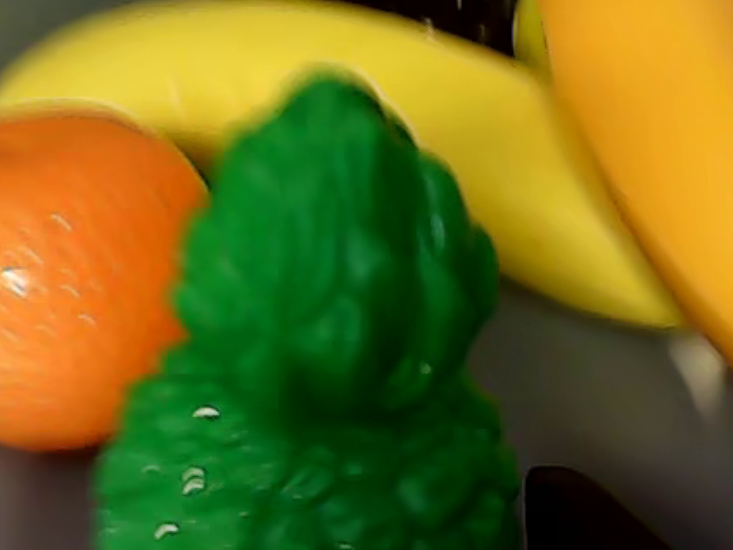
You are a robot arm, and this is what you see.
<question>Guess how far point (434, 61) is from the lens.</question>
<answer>About 0.169 m.</answer>
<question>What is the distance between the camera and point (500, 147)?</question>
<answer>About 0.162 m.</answer>
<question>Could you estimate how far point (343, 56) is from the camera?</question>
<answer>About 0.171 m.</answer>
